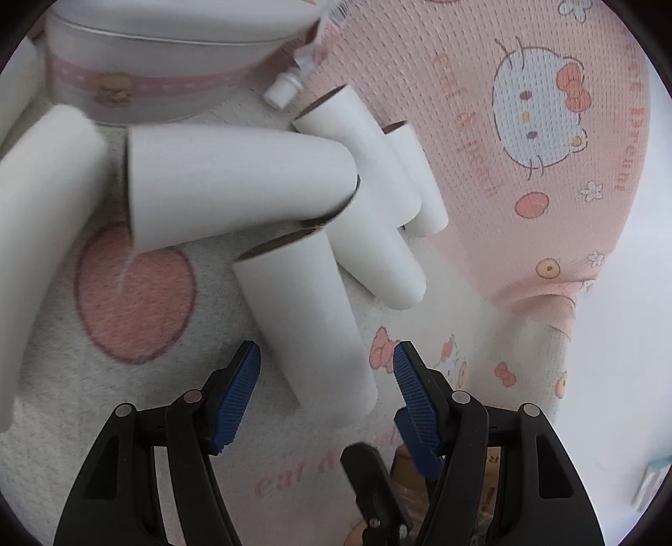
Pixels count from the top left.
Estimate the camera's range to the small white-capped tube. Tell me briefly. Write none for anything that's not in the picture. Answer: The small white-capped tube is at a depth of 10.9 centimetres.
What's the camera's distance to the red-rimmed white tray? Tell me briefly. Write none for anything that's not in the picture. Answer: none
